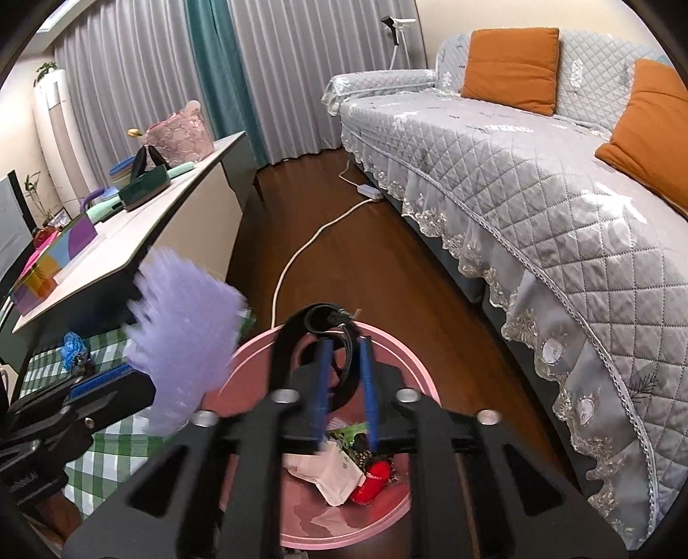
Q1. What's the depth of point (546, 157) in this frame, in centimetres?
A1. 25.0 centimetres

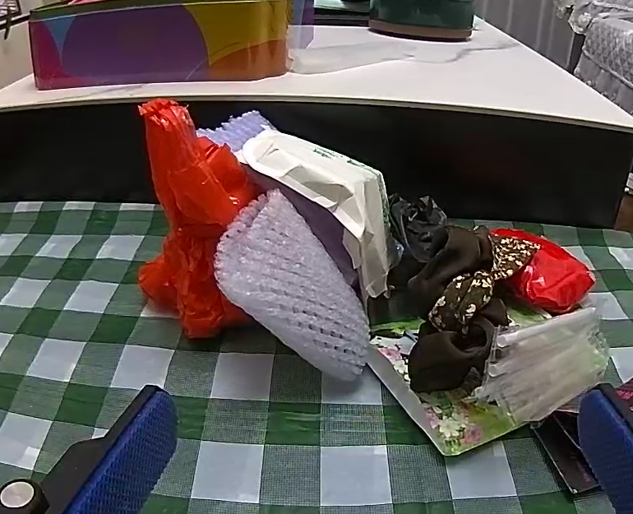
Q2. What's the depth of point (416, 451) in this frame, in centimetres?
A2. 22.3 centimetres

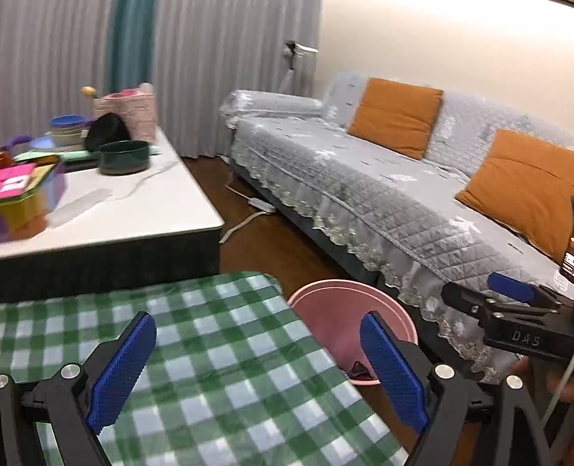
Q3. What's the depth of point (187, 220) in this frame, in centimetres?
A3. 41.9 centimetres

